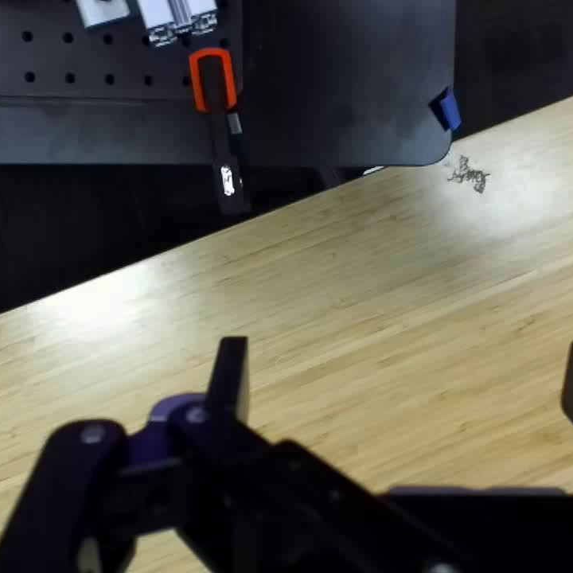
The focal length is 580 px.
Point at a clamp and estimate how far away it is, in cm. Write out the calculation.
Location: (214, 86)
Endpoints: (207, 48), (233, 213)
Apparent span = sqrt((233 - 207)^2 + (213 - 48)^2) = 167 px
True span ≈ 11.3 cm
Distance from the camera = focal length * true span / apparent span = 580 * 11.3 / 167 = 39.2 cm
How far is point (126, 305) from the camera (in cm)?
53.8
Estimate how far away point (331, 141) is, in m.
0.44
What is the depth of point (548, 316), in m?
0.59
